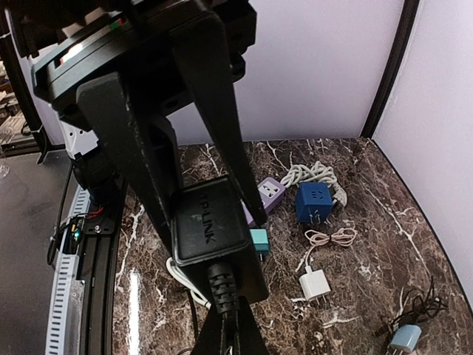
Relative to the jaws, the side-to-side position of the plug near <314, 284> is 139 mm to the right.
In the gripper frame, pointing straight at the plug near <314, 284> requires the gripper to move down.
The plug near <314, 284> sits 377 mm from the camera.
